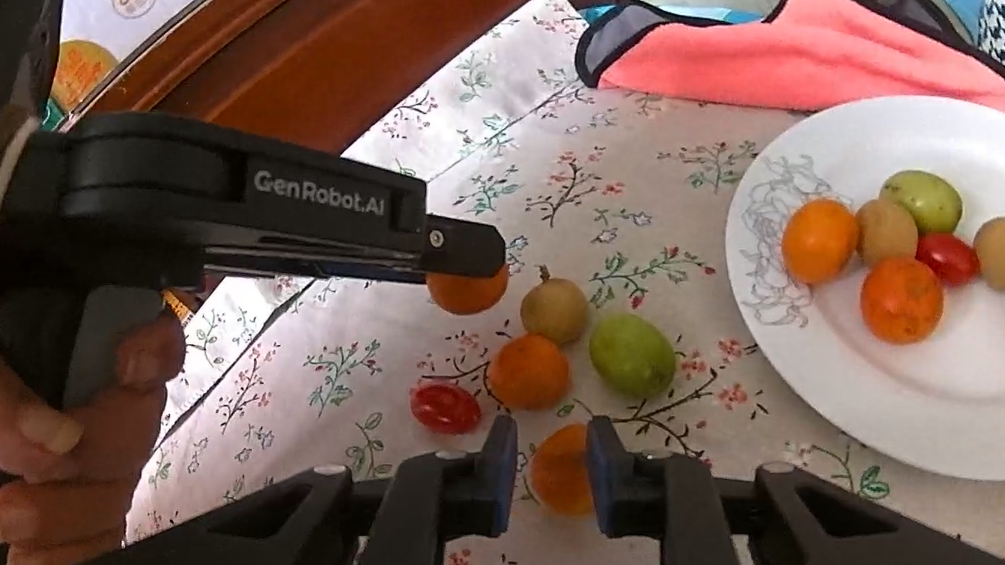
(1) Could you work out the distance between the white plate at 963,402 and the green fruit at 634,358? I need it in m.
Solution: 0.121
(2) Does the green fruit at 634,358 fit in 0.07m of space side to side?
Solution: Yes
